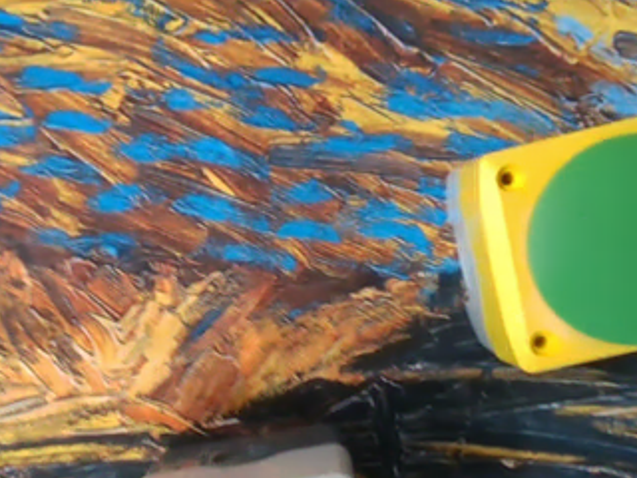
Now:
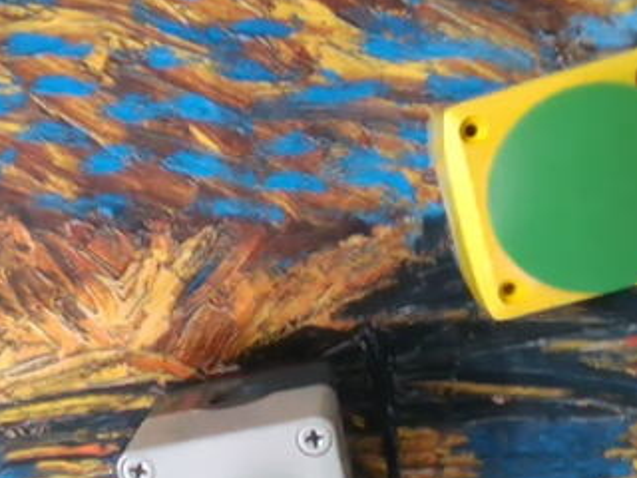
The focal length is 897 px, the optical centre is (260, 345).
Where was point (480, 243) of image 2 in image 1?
[514, 293]
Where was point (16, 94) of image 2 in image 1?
[26, 127]
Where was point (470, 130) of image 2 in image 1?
[507, 178]
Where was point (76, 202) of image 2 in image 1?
[79, 239]
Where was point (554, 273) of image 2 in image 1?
[593, 324]
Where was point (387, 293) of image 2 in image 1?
[398, 348]
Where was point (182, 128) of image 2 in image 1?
[196, 170]
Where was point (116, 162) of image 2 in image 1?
[124, 201]
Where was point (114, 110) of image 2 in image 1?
[127, 149]
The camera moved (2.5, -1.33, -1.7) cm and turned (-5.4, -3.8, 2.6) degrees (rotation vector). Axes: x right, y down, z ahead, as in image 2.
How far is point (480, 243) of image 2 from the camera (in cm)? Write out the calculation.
In image 1: (514, 293)
Lens distortion: small
Without the rotation = (514, 293) rotated by (5.4, 3.8, -2.6) degrees = (578, 192)
Disparity in x = 578 − 480 = 98 px
Pixels from centre = 578 − 260 = 318 px
Depth = (focal length × move right − pixels from centre × move ahead) ÷ disparity = (897 × 2.5 − 318 × (-1.7)) ÷ 98 = (2242.5 − (-540.6)) ÷ 98 = 2783.1 ÷ 98 = 28.4 cm
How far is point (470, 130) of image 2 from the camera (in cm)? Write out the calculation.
In image 1: (507, 178)
Lens distortion: small
Without the rotation = (507, 178) rotated by (5.4, 3.8, -2.6) degrees = (569, 71)
Disparity in x = 569 − 470 = 99 px
Pixels from centre = 569 − 260 = 309 px
Depth = (focal length × move right − pixels from centre × move ahead) ÷ disparity = (897 × 2.5 − 309 × (-1.7)) ÷ 99 = (2242.5 − (-525.3)) ÷ 99 = 2767.8 ÷ 99 = 28.0 cm
